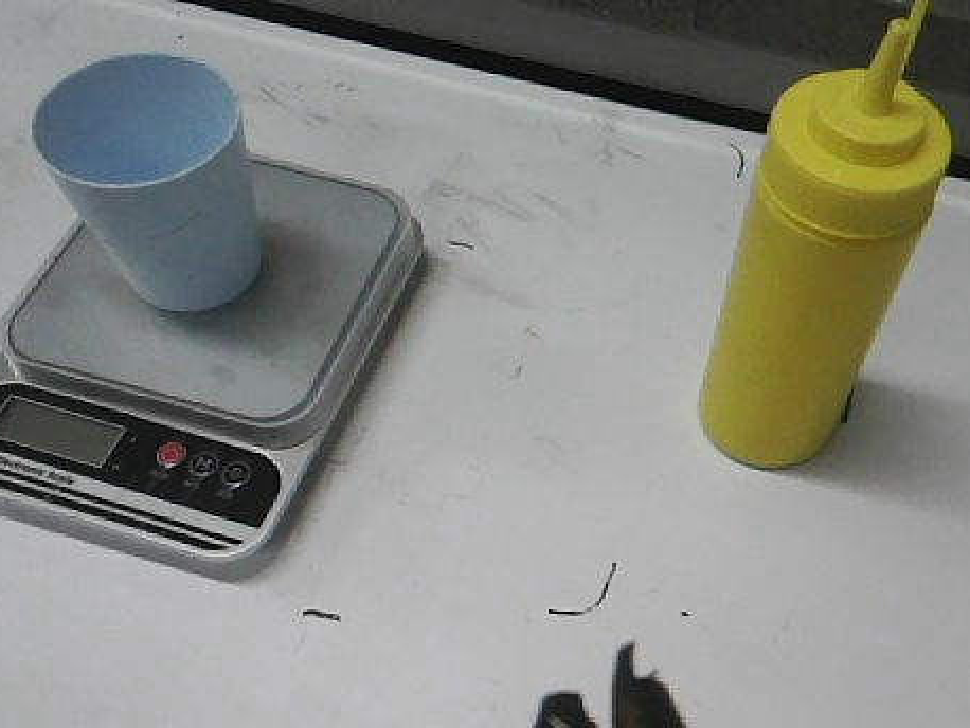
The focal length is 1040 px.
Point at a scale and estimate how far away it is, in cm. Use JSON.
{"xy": [140, 428], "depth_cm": 43.7}
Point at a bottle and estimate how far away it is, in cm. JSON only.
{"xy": [856, 153], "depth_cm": 33.3}
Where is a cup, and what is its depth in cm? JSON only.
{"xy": [136, 132], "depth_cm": 42.3}
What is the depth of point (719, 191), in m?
0.57
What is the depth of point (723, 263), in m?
0.54
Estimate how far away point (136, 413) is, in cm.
44.5
